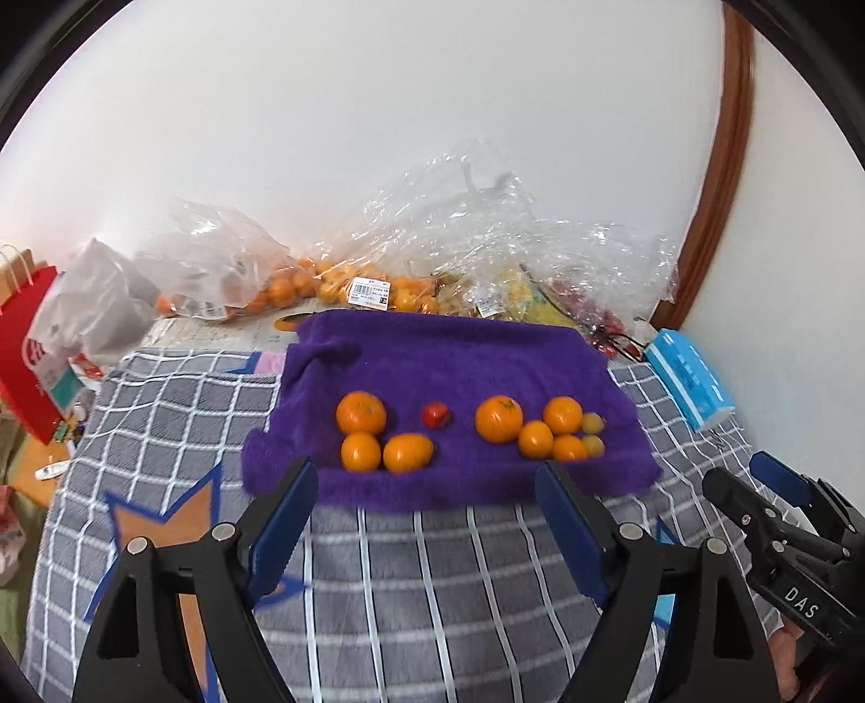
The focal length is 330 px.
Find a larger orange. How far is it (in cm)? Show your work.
Pixel: (499, 418)
Opposite edges: (474, 422), (523, 417)
Size in pixels = √((523 − 474)² + (422 − 417)²) = 49 px
True size ≈ 4.4 cm
Depth = focal length × true size ÷ size in pixels = 330 × 4.4 ÷ 49 = 29.6 cm
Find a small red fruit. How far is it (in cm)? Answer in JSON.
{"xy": [436, 415], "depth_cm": 29.5}
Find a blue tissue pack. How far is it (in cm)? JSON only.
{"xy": [690, 379], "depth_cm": 36.0}
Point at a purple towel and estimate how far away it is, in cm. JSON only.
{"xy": [460, 368], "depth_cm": 37.4}
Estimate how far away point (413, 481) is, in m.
0.23
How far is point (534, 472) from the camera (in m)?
0.25
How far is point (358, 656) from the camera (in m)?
0.15
